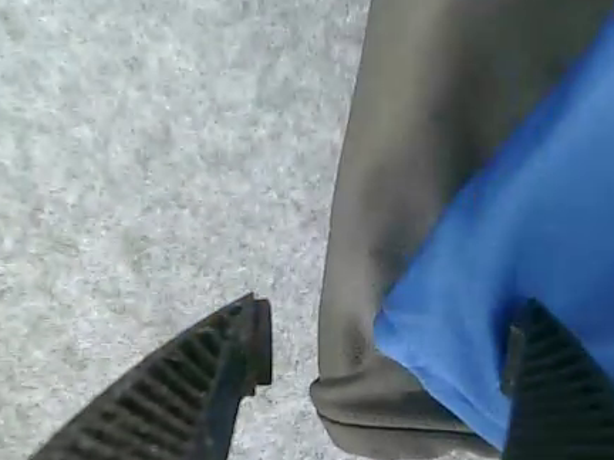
[request] What is the distance between the camera and the point at 199,239? (Unit: cm)
[reply] 18.0
[request] Does the point at 157,382 sit beyond the 8cm mark from the camera? True or false?
[reply] True
[request] Estimate how far from the lens the point at 132,270 is. (Unit: cm)
[reply] 18.6
